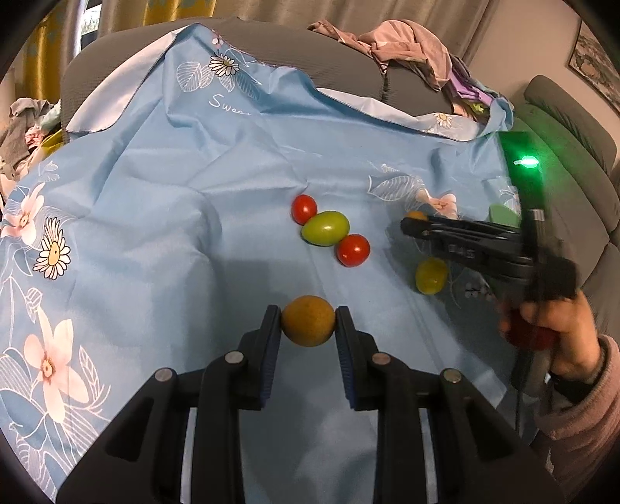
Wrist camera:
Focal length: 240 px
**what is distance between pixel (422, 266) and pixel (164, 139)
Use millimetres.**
Looks like 370 mm.

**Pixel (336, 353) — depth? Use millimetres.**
168 mm.

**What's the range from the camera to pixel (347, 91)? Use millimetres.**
Estimated at 445 mm.

